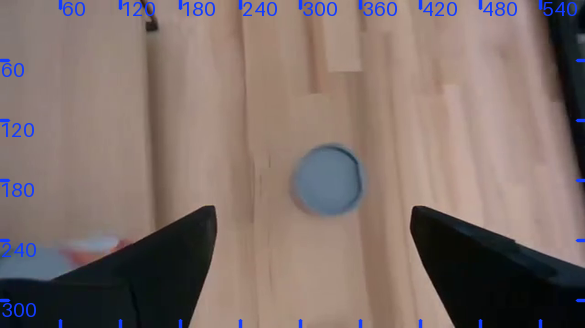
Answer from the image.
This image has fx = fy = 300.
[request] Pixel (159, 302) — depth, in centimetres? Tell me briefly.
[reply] The image puts pixel (159, 302) at a depth of 6.8cm.
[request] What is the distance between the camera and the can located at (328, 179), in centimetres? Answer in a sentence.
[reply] From the viewpoint of this photo, the can located at (328, 179) is 31.9cm away.
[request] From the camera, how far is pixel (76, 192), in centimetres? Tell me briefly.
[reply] Pixel (76, 192) lies at roughly 25.0cm from the camera.
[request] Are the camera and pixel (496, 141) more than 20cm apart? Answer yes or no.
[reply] Yes
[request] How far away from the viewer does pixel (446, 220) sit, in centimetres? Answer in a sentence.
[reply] Relative to the camera, pixel (446, 220) sits at a depth of 8.9cm.
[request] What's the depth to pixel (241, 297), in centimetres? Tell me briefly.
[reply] Pixel (241, 297) has a depth from the camera of 29.2cm.
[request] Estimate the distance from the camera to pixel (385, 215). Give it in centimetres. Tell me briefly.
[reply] Looking through the camera, pixel (385, 215) is about 32.1cm away.
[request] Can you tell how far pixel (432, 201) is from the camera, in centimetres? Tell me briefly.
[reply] The depth at pixel (432, 201) is 32.9cm.
